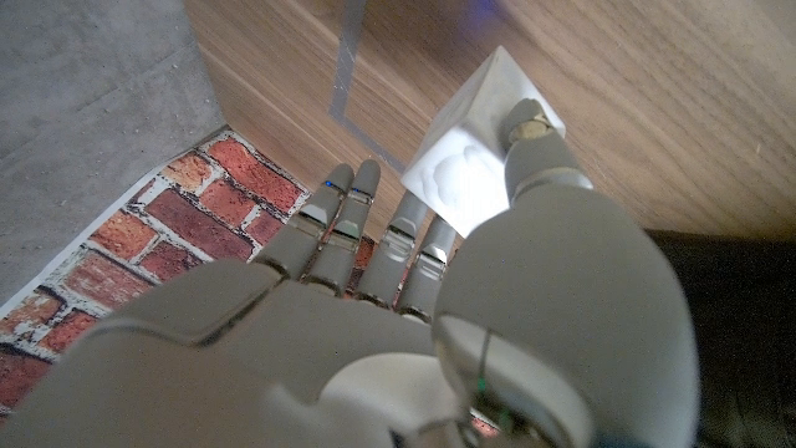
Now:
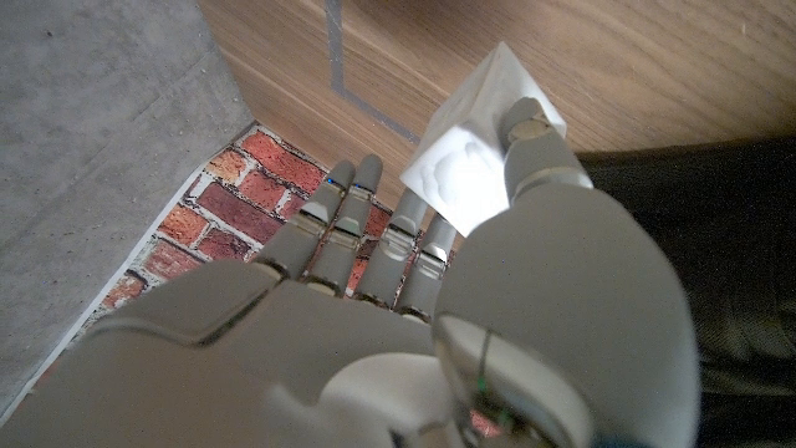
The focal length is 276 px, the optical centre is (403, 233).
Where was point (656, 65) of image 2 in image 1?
[672, 161]
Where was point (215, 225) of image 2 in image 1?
[166, 238]
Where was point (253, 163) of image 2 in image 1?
[219, 172]
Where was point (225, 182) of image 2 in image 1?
[184, 190]
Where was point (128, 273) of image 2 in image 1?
[40, 290]
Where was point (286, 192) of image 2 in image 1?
[256, 207]
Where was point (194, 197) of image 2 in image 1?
[143, 203]
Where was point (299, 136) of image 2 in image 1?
[278, 150]
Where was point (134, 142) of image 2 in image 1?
[74, 137]
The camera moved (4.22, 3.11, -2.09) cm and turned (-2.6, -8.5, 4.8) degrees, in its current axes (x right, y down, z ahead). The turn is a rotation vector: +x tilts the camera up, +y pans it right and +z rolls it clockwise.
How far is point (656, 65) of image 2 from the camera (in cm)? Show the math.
Same point in image 1: (672, 161)
Lens distortion: small, but non-square pixels can throw off triangulation
Estimated depth ≈ 17.9 cm
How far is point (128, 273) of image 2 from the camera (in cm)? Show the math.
Same point in image 1: (40, 290)
Lens distortion: small
Without the rotation = (40, 290) rotated by (2.6, 8.5, -4.8) degrees = (141, 293)
Shift in y = 293 - 273 = 20 px
Pixels from centre = 293 - 233 = 60 px
Depth = (focal length * move down - pixels from centre * move ahead) / shift = (276 * 3.11 - 60 * (-2.09)) / 20 = (858.36 - (-125.4)) / 20 = 983.76 / 20 = 49.2 cm
